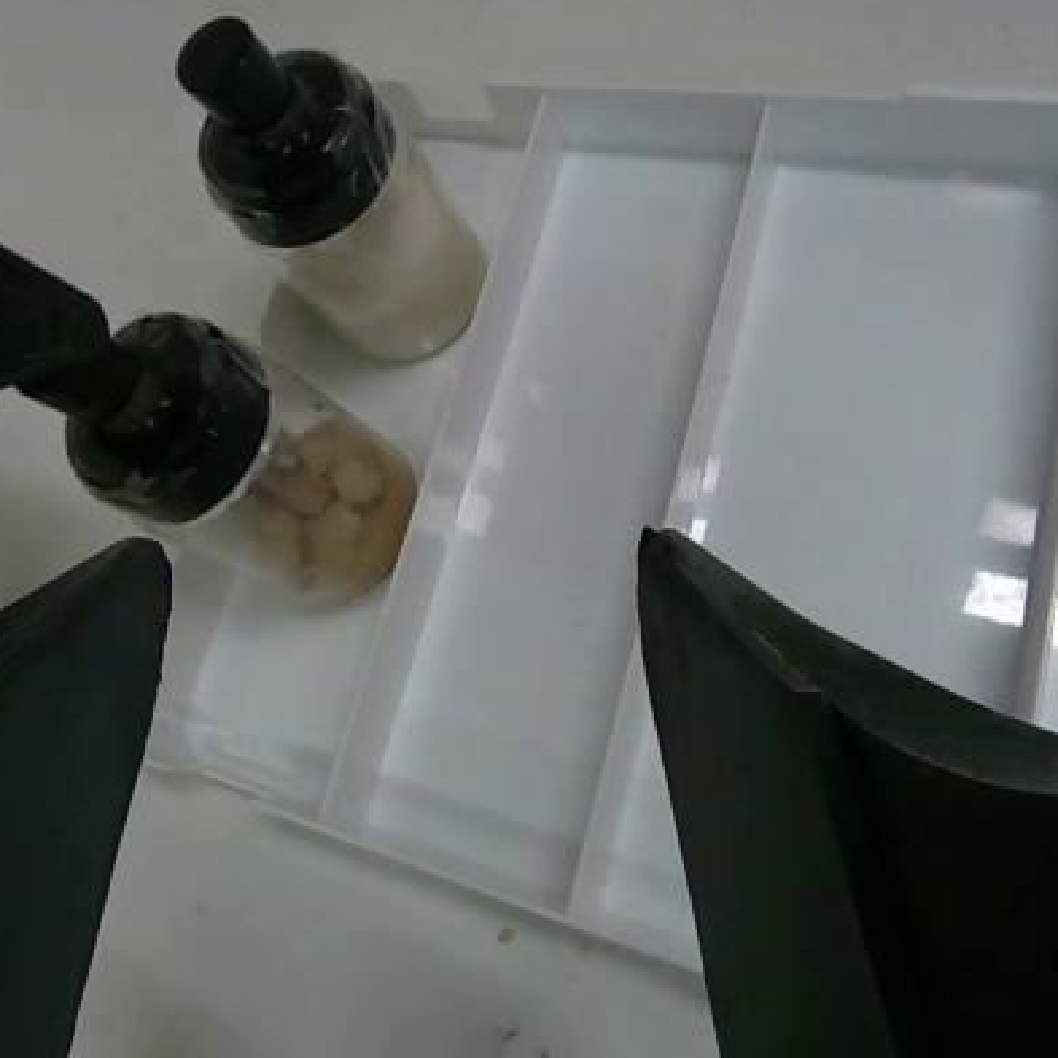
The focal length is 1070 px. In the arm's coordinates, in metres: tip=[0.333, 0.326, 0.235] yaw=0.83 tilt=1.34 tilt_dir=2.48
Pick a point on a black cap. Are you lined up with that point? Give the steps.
Black cap: at (227, 68)
Going straight down, the gripper lands at: (653, 758)
Offset right in the image ≈ -0.071 m
Offset up in the image ≈ 0.161 m
Image right, in the arm's axes = (cos(yaw), sin(yaw)) = (cos(0.83), sin(0.83)) = (0.675, 0.738)
Image up, in the arm's axes = (-sin(yaw), cos(yaw)) = (-0.738, 0.675)
Move = offset right * image right + offset up * image up = -0.071 * (0.675, 0.738) + 0.161 * (-0.738, 0.675) = (-0.167, 0.056) m
Target = tip + move = (0.333, 0.326) + (-0.167, 0.056) = (0.166, 0.382) m
Distance to move = sqrt((-0.167)^2 + 0.056^2) = 0.176 m
Lined up (within 0.02 m)? 0.176 >= 0.02, so no
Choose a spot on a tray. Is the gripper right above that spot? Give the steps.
Tray: at (946, 359)
Going straight down, the gripper lands at: (653, 758)
Offset right in the image ≈ 0.105 m
Offset up in the image ≈ 0.112 m
Image right, in the arm's axes = (cos(yaw), sin(yaw)) = (cos(0.83), sin(0.83)) = (0.675, 0.738)
Image up, in the arm's axes = (-sin(yaw), cos(yaw)) = (-0.738, 0.675)
Move = offset right * image right + offset up * image up = 0.105 * (0.675, 0.738) + 0.112 * (-0.738, 0.675) = (-0.012, 0.153) m
Target = tip + move = (0.333, 0.326) + (-0.012, 0.153) = (0.321, 0.479) m
Distance to move = sqrt((-0.012)^2 + 0.153^2) = 0.153 m
Lined up (within 0.02 m)? 0.153 >= 0.02, so no
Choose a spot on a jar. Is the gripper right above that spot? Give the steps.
Jar: at (310, 168)
Going straight down, the gripper lands at: (653, 758)
Offset right in the image ≈ -0.063 m
Offset up in the image ≈ 0.151 m
Image right, in the arm's axes = (cos(yaw), sin(yaw)) = (cos(0.83), sin(0.83)) = (0.675, 0.738)
Image up, in the arm's axes = (-sin(yaw), cos(yaw)) = (-0.738, 0.675)
Move = offset right * image right + offset up * image up = -0.063 * (0.675, 0.738) + 0.151 * (-0.738, 0.675) = (-0.154, 0.055) m
Target = tip + move = (0.333, 0.326) + (-0.154, 0.055) = (0.179, 0.381) m
Distance to move = sqrt((-0.154)^2 + 0.055^2) = 0.164 m
Lined up (within 0.02 m)? 0.164 >= 0.02, so no
